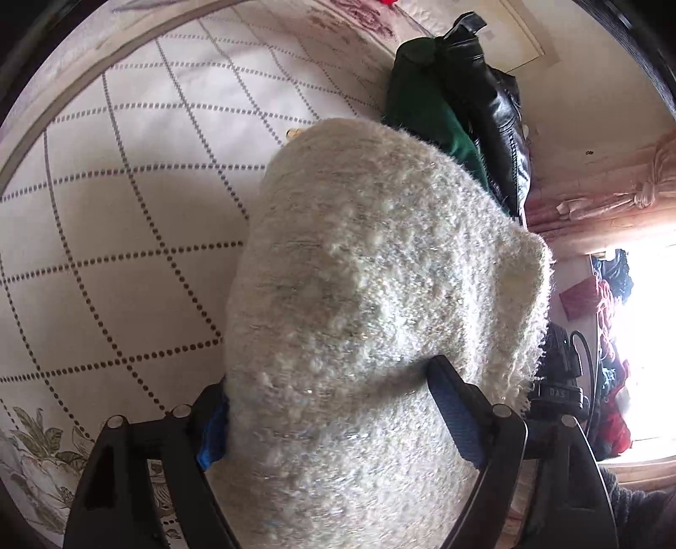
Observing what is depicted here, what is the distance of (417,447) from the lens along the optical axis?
3.97 inches

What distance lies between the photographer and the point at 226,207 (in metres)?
0.137

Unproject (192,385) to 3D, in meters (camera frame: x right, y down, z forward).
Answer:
(-0.077, 0.052, 0.112)

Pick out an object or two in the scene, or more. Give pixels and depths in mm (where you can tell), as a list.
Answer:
- bright window (651, 338)
- dark green garment (418, 97): 216 mm
- quilted bedspread (127, 190): 100 mm
- black leather jacket (499, 110): 204 mm
- fluffy white sweater (359, 275)

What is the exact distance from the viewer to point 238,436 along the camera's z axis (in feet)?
0.243

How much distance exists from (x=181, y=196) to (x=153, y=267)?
0.044m

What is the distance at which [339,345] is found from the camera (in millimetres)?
81

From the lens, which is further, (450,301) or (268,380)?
(450,301)

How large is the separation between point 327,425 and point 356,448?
0.018 meters

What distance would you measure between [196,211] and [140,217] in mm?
34

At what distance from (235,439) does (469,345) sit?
4.19 inches

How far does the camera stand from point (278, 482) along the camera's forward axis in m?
0.070

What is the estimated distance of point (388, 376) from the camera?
3.59 inches

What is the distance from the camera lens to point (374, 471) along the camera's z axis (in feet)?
0.290

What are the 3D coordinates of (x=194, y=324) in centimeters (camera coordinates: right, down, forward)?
(-7.6, 2.0, 11.8)

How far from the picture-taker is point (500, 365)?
121mm

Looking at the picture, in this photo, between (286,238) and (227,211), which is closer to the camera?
(286,238)

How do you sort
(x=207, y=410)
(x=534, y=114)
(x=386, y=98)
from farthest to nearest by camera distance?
(x=534, y=114) → (x=386, y=98) → (x=207, y=410)
